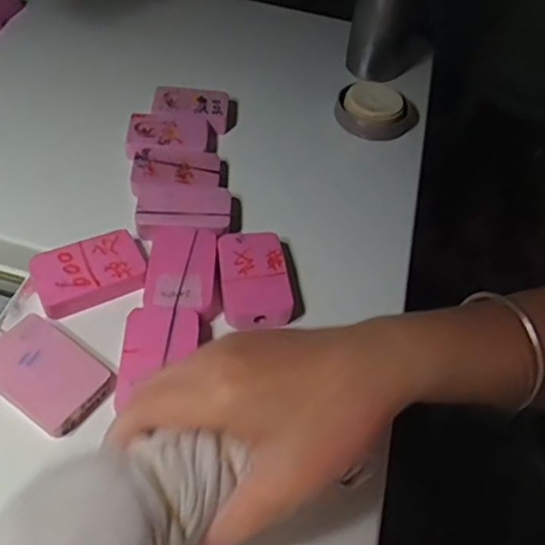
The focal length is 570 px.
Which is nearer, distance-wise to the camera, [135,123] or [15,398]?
[15,398]

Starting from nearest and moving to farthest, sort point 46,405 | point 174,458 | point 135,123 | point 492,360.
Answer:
point 174,458 < point 492,360 < point 46,405 < point 135,123

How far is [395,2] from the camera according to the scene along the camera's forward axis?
0.55m

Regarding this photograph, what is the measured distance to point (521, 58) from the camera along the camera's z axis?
89.1 centimetres

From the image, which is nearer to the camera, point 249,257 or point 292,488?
point 292,488

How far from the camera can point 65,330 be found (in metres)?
0.38

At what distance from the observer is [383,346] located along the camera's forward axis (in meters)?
0.27

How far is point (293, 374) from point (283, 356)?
0.01 metres

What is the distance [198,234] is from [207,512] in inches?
8.47

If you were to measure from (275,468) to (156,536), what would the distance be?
55 millimetres

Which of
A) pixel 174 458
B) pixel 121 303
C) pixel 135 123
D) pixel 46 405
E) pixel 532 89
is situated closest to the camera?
pixel 174 458

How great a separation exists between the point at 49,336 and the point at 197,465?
148 millimetres

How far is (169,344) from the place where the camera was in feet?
1.18

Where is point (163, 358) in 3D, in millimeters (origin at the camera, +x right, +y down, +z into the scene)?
(-66, 52, 352)

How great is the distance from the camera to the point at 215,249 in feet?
1.37

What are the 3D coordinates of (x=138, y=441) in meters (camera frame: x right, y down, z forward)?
(-0.061, 0.077, 0.269)

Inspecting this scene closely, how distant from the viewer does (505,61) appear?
0.92 metres

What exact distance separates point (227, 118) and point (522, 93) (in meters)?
0.68

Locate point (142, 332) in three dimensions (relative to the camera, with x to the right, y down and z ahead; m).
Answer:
(-0.081, 0.038, 0.364)

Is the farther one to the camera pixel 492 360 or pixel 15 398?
pixel 15 398

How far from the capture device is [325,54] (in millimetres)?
629

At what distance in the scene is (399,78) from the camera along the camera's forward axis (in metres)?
0.63

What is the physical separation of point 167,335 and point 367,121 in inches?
11.31
